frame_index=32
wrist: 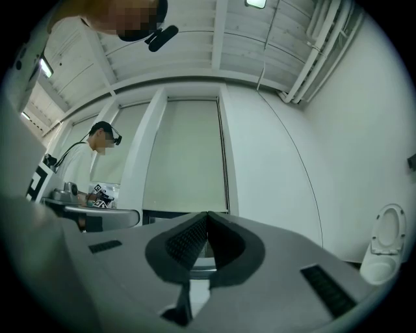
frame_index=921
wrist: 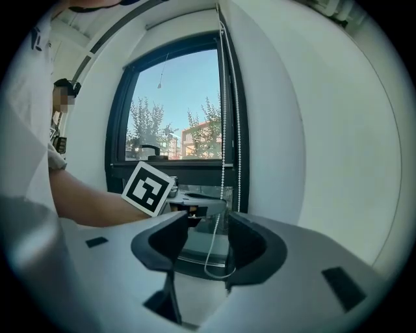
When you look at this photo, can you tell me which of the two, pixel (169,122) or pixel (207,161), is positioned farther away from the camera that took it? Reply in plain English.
Between pixel (207,161) and pixel (169,122), the one that lies farther from the camera is pixel (169,122).
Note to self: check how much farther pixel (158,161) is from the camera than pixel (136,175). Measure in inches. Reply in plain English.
The extra depth of pixel (158,161) over pixel (136,175) is 10.3 inches.
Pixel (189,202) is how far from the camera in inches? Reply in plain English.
Pixel (189,202) sits 6.2 inches from the camera.
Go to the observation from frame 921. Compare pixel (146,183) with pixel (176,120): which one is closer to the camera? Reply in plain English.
Between pixel (176,120) and pixel (146,183), the nearer to the camera turns out to be pixel (146,183).
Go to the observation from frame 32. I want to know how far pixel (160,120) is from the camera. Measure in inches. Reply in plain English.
Pixel (160,120) has a depth from the camera of 42.2 inches.
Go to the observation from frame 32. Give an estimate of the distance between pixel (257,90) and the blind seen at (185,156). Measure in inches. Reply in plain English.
Taking depth into account, pixel (257,90) and the blind seen at (185,156) are 56.2 inches apart.
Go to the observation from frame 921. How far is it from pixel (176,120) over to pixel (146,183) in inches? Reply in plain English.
The direct distance between pixel (176,120) and pixel (146,183) works out to 15.2 inches.
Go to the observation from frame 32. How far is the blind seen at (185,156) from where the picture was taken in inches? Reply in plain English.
The blind seen at (185,156) sits 36.1 inches from the camera.
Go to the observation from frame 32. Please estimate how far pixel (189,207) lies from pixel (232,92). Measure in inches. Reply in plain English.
The vector from pixel (189,207) to pixel (232,92) has a length of 55.5 inches.
